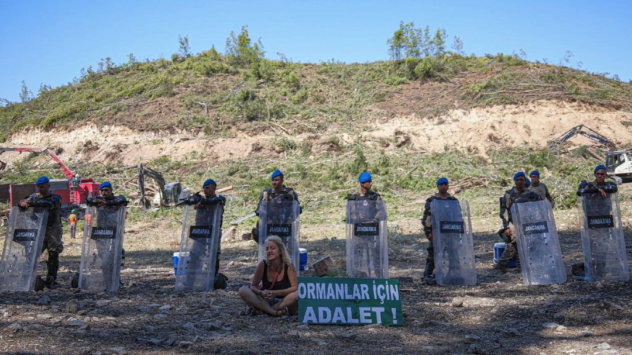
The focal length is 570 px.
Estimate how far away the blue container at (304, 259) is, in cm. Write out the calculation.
Edge pixels: (303, 248), (303, 270)
True span ≈ 37.4 cm
Apparent span = 270 − 248 = 22 px
Distance from the camera = focal length × true span / apparent span = 570 × 37.4 / 22 = 969.0 cm
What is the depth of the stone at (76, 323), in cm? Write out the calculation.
Edge pixels: (67, 322), (85, 323)
True span ≈ 18.3 cm
Apparent span = √((85 − 67)² + (323 − 322)²) = 18 px
Distance from the camera = focal length × true span / apparent span = 570 × 18.3 / 18 = 579.5 cm
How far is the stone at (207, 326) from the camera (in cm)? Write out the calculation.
Edge pixels: (195, 325), (221, 326)
True span ≈ 26.1 cm
Apparent span = √((221 − 195)² + (326 − 325)²) = 26 px
Distance from the camera = focal length × true span / apparent span = 570 × 26.1 / 26 = 572.2 cm
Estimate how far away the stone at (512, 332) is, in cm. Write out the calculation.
Edge pixels: (503, 332), (519, 332)
True span ≈ 16.0 cm
Apparent span = 519 − 503 = 16 px
Distance from the camera = focal length × true span / apparent span = 570 × 16.0 / 16 = 570.0 cm
